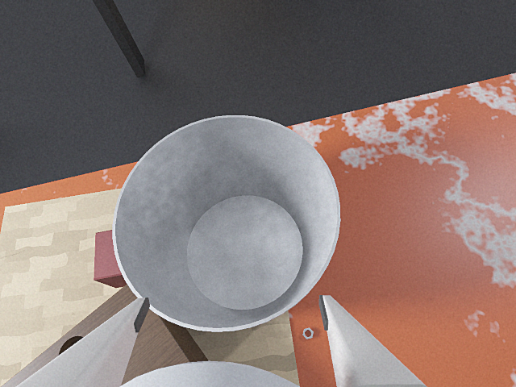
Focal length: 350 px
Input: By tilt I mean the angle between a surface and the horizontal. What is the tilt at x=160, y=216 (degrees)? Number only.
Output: 77
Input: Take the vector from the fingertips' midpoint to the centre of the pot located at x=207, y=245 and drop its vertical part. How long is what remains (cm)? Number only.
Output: 8.5
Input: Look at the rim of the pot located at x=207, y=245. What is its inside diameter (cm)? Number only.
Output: 17.9
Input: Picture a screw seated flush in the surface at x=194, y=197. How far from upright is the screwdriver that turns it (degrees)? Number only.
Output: 74
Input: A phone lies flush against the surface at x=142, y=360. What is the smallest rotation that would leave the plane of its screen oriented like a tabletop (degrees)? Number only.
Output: 0
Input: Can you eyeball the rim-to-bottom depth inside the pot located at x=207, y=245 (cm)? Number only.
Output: 11.9
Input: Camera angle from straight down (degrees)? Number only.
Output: 25
